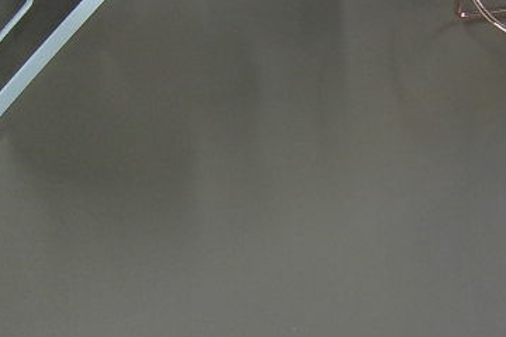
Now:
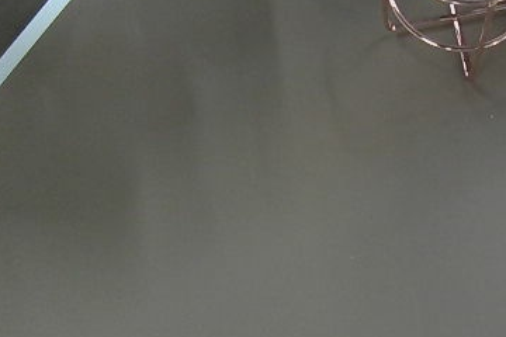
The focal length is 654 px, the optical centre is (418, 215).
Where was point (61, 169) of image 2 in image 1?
[118, 138]
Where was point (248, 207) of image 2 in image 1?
[305, 187]
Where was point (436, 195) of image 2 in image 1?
[495, 187]
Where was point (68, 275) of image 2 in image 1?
[121, 246]
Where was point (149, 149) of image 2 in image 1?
[208, 123]
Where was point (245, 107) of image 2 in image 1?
[307, 86]
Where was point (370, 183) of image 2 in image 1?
[429, 170]
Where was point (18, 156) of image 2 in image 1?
[76, 123]
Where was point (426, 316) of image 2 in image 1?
[479, 308]
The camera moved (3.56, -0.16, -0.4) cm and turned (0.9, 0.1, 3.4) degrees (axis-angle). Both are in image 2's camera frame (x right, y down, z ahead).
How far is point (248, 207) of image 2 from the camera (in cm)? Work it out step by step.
Same point in image 1: (305, 187)
Lens distortion: small
With the camera's turn undone = (305, 187) rotated by (-0.9, -0.1, -3.4) degrees = (303, 204)
Parallax in x = 303 - 248 = 55 px
Pixels from centre = 303 - 418 = -115 px
Depth = (focal length × move right - pixels from centre × move ahead) / parallax = (654 × 3.56 - (-115) × (-0.4)) / 55 = (2328.24 - 46) / 55 = 2282.24 / 55 = 41.5 cm
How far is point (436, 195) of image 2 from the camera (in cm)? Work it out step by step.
Same point in image 1: (495, 187)
Lens distortion: small
With the camera's turn undone = (495, 187) rotated by (-0.9, -0.1, -3.4) degrees = (492, 193)
Parallax in x = 492 - 436 = 56 px
Pixels from centre = 492 - 418 = 74 px
Depth = (focal length × move right - pixels from centre × move ahead) / parallax = (654 × 3.56 - 74 × (-0.4)) / 56 = (2328.24 - (-29.6)) / 56 = 2357.84 / 56 = 42.1 cm
